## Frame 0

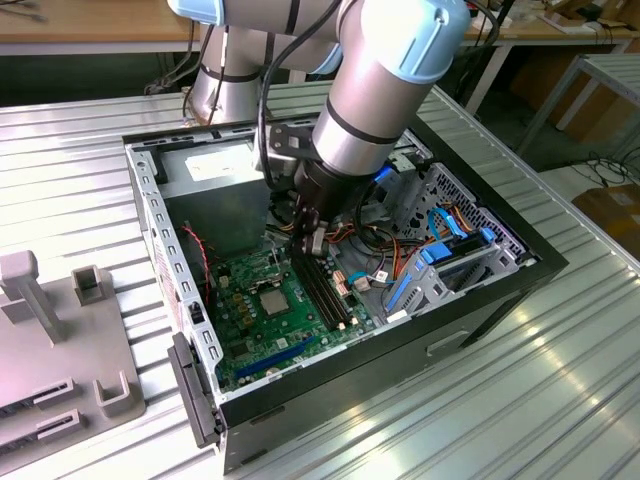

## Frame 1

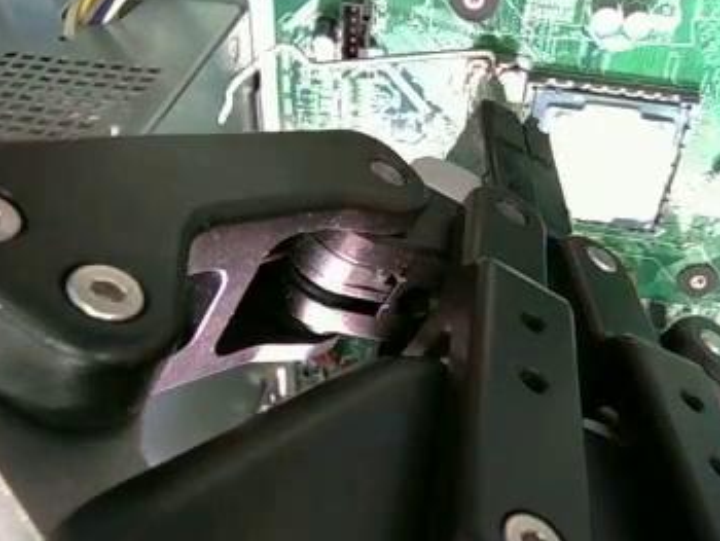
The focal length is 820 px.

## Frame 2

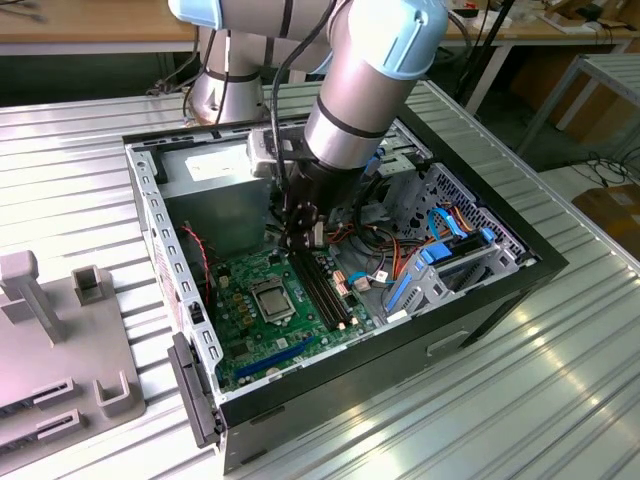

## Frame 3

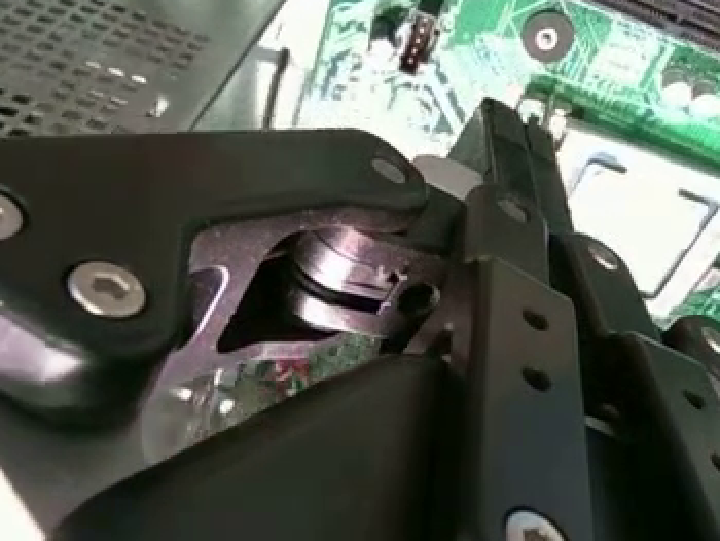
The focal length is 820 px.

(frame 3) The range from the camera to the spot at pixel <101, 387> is 0.07 meters.
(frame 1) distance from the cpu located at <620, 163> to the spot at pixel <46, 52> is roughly 0.14 meters
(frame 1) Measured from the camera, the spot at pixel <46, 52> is 0.20 meters away.
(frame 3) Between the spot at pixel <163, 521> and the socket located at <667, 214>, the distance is 0.17 meters.
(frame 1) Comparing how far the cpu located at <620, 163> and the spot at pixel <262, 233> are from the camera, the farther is the cpu located at <620, 163>.
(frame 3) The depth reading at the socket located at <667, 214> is 0.20 meters.
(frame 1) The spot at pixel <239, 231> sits 0.10 meters from the camera.
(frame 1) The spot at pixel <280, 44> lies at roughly 0.21 meters from the camera.
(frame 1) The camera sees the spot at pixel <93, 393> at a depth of 0.07 meters.
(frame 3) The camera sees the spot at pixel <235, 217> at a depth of 0.10 meters.
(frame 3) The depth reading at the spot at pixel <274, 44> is 0.21 meters.
